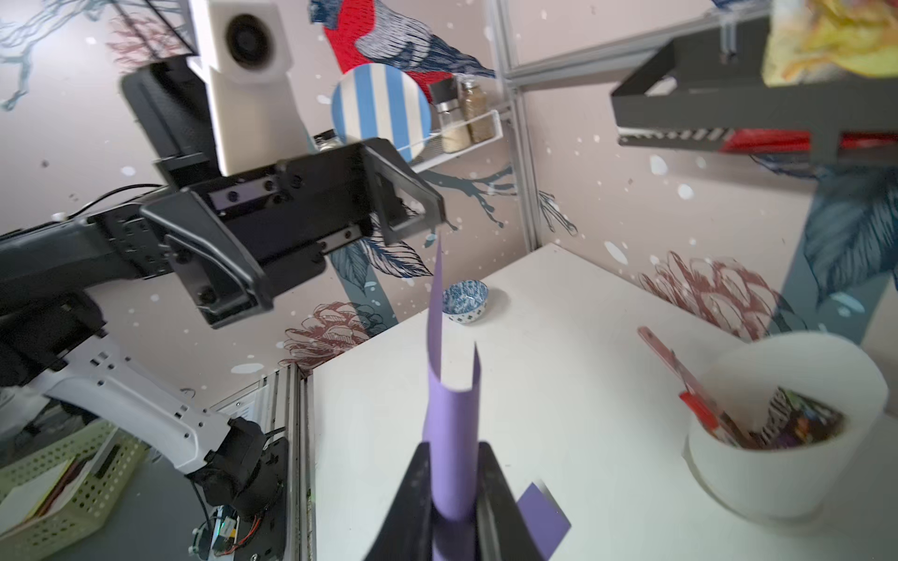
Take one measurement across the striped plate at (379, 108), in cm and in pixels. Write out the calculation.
Actual size: about 20.0 cm
Edge pixels: (333, 95), (430, 122)
Apparent size = sqrt((430 - 333)^2 + (122 - 95)^2) = 101 px
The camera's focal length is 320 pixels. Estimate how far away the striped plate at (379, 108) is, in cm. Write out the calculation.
Distance from the camera = focal length * actual size / apparent size = 320 * 20.0 / 101 = 63.4 cm
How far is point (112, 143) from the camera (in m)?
0.53
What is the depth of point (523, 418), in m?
0.51
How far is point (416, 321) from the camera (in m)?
0.79
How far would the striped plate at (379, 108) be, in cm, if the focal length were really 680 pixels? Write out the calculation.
Distance from the camera = focal length * actual size / apparent size = 680 * 20.0 / 101 = 134.7 cm
